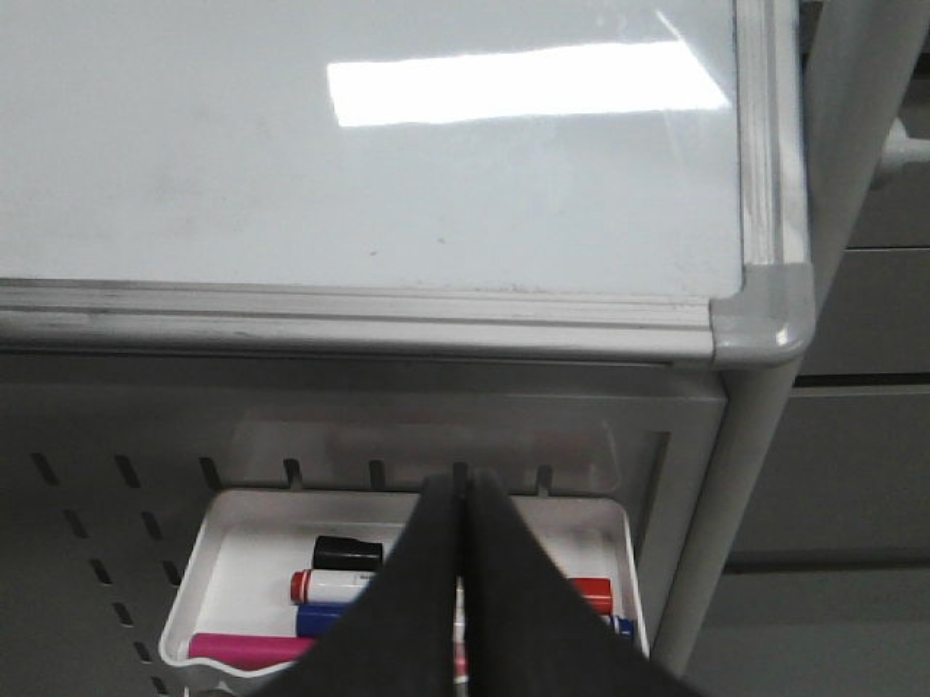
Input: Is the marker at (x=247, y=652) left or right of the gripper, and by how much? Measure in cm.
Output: Left by 9.1 cm
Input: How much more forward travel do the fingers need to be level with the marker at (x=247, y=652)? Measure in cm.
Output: Approx. 13.3 cm
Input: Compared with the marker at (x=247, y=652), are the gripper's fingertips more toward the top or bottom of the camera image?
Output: Top
